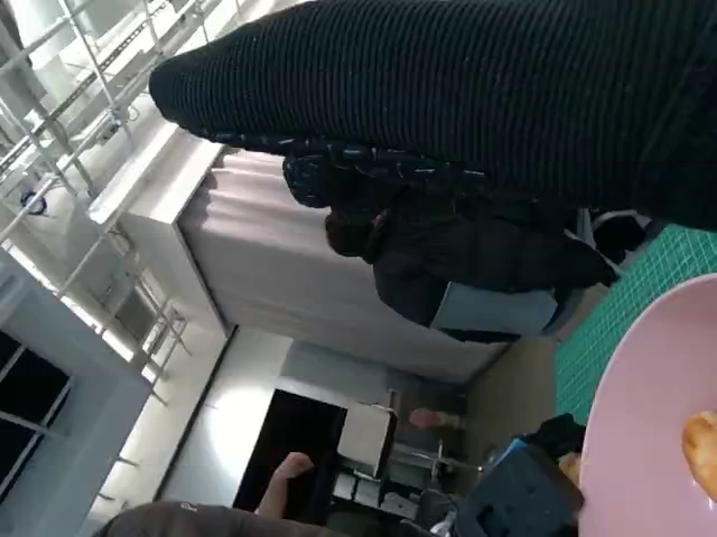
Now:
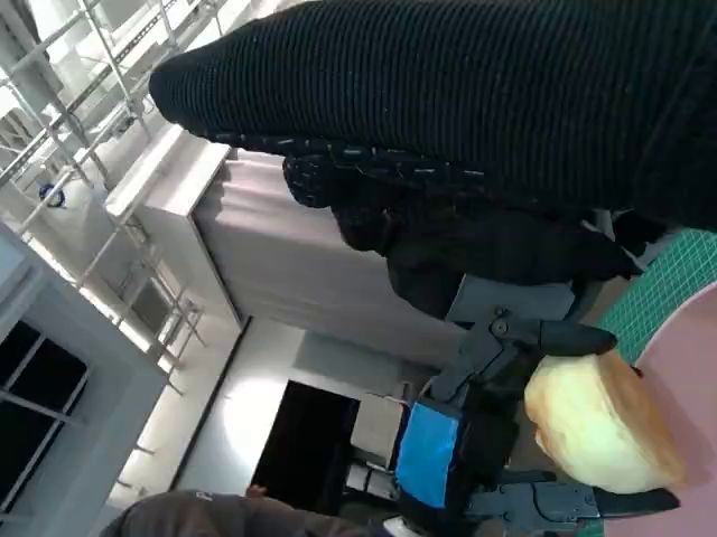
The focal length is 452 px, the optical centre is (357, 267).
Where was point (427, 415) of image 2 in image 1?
moved
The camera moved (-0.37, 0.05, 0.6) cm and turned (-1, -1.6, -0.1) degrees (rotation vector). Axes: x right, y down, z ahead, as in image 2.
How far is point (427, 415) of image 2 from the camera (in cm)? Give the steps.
In image 1: it moved, so can't triangulate
Depth ≈ 22.4 cm
